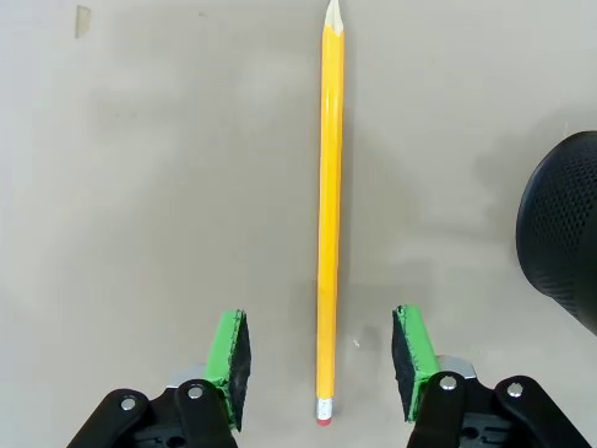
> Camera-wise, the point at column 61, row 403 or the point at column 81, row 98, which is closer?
The point at column 81, row 98.
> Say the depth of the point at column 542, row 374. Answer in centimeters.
19.8 cm.
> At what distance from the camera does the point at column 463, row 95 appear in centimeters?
15.6 cm.
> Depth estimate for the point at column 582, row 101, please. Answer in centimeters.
15.7 cm.
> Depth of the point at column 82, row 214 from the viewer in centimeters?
16.3 cm.
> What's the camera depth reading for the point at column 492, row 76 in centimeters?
15.4 cm.
